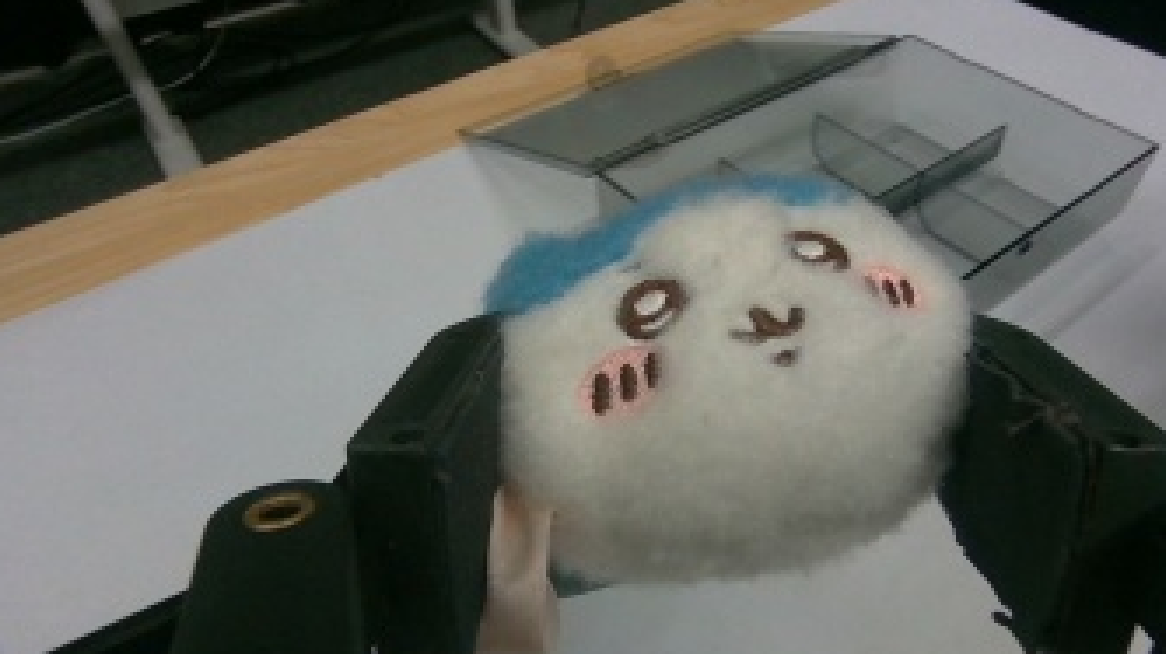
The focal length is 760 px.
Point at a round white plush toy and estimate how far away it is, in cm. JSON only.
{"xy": [733, 330], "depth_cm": 7.3}
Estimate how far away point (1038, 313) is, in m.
0.288
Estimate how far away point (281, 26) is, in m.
1.850
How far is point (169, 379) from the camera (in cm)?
26.8
